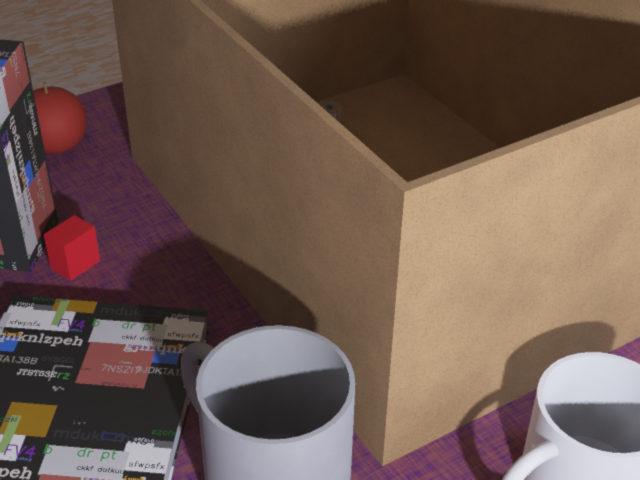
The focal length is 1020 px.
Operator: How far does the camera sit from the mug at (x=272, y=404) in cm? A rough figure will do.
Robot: 65 centimeters
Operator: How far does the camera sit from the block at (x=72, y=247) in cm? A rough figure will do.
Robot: 77 centimeters
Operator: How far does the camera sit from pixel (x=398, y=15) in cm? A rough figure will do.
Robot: 98 centimeters
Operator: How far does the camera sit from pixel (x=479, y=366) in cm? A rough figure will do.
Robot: 65 centimeters
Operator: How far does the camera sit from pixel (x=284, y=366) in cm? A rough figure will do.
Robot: 63 centimeters
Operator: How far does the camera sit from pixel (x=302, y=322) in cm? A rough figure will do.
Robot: 69 centimeters
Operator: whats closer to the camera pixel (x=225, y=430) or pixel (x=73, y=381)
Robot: pixel (x=225, y=430)
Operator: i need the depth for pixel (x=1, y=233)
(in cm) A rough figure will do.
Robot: 77 centimeters
